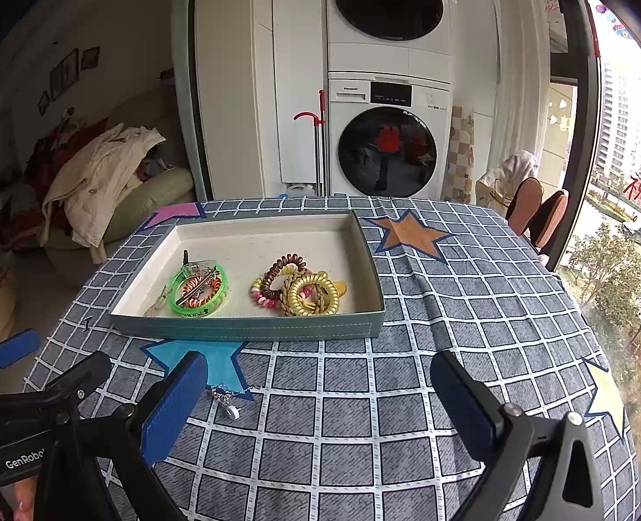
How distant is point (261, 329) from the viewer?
0.226 meters

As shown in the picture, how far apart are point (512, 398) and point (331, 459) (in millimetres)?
169

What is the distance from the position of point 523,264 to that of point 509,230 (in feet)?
0.386

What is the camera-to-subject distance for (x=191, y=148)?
1046 millimetres

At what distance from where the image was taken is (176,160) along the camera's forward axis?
3.764 ft

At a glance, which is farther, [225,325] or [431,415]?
[225,325]

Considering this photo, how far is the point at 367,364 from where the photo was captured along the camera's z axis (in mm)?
216

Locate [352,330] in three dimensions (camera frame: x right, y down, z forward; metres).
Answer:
(0.029, 0.063, 0.231)

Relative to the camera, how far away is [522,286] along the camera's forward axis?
0.292 m

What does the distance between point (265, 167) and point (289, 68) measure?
54.4 centimetres

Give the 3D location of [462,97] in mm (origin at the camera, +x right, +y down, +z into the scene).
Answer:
(758, -890, 1074)

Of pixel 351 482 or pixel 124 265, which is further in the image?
pixel 124 265

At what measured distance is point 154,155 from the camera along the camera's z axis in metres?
1.027

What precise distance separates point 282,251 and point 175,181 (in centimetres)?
94.0

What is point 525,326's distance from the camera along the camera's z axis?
0.235m

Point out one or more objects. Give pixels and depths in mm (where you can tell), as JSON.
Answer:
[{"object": "blue star", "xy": [213, 363], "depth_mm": 216}, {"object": "small silver chain", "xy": [226, 399]}]

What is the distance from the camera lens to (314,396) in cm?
19.2
